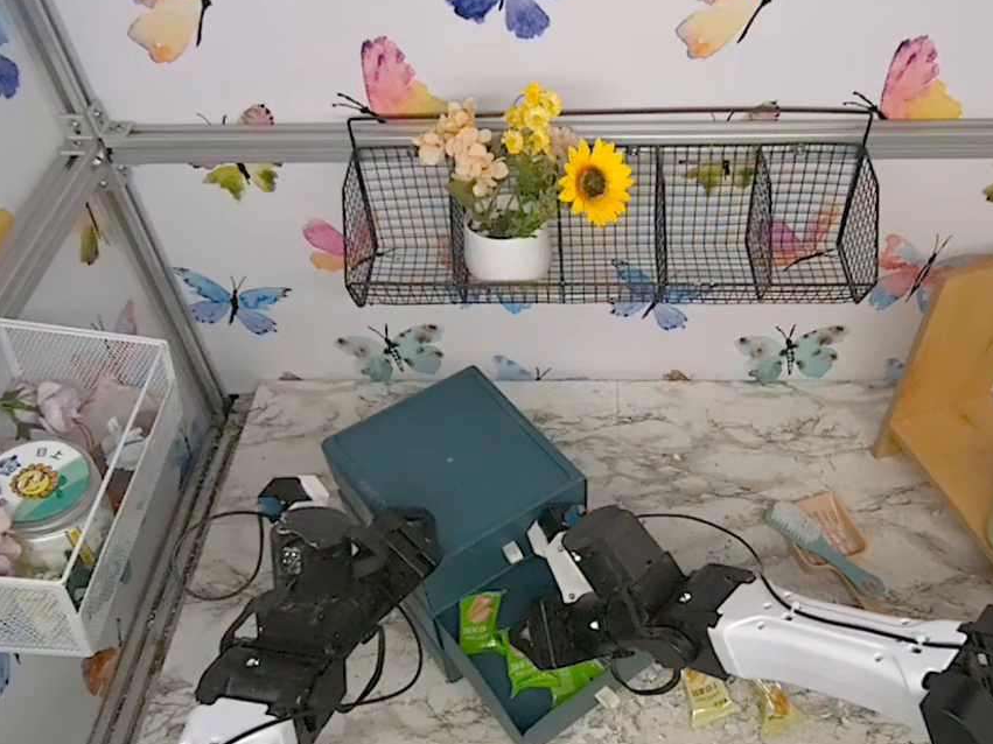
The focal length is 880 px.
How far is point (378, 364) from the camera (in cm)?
123.5
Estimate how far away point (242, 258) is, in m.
1.093
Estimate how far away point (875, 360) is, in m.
1.210
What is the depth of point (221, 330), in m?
1.172
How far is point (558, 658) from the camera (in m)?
0.786
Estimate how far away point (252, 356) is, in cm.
121.6
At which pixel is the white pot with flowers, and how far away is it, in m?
(523, 254), 0.942 m
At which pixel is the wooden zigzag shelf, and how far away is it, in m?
(944, 416), 1.102 m
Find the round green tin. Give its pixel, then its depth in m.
(40, 482), 0.667 m
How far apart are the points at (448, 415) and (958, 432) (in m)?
0.634
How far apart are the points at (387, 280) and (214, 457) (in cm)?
41.5
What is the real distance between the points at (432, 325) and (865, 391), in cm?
60.6
